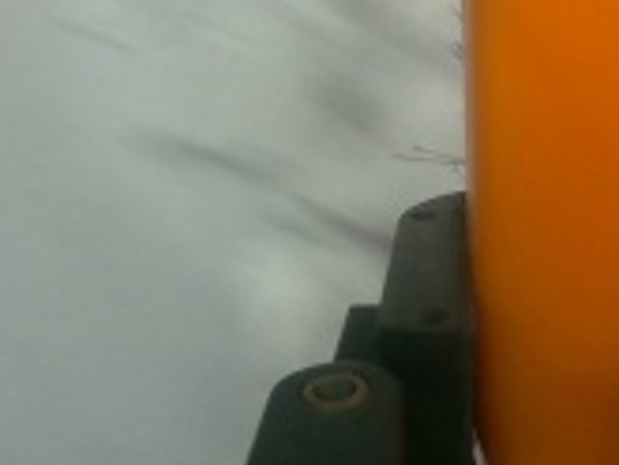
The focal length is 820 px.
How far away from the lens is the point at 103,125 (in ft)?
0.768

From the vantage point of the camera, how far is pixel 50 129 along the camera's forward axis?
238mm

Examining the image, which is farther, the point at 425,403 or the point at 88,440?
the point at 88,440

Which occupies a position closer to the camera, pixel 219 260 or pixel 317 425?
pixel 317 425

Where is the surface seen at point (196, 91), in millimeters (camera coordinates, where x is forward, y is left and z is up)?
(229, 29, 38)

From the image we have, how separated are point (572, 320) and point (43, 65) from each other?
19.8 centimetres

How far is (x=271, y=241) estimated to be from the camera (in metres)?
0.219

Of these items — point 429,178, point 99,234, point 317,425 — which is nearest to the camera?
point 317,425

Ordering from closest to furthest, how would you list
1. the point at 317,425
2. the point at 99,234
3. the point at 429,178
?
the point at 317,425
the point at 429,178
the point at 99,234

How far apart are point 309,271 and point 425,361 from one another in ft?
0.461

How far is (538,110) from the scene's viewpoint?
0.073 meters

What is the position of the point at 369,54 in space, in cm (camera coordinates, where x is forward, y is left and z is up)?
(21.9, -1.7, 4.8)

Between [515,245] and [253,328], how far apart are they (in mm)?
144

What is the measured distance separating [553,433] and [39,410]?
0.567 feet

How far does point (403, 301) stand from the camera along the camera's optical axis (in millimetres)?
81

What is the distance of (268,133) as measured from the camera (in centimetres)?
22.3

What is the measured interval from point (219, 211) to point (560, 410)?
0.152 metres

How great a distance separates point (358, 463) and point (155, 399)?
164 mm

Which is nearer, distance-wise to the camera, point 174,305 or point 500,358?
point 500,358

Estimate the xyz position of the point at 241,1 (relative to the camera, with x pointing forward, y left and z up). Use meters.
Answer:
(0.230, 0.017, 0.063)

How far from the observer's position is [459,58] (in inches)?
8.37

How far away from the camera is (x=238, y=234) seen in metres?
0.221

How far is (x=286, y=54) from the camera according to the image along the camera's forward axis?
8.85 inches
